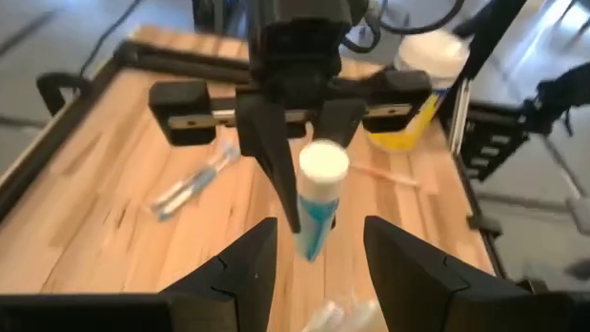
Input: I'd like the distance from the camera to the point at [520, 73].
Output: 284.1 centimetres
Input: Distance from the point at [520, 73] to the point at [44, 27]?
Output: 398.1 centimetres
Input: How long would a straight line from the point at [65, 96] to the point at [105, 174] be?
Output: 22.0 centimetres
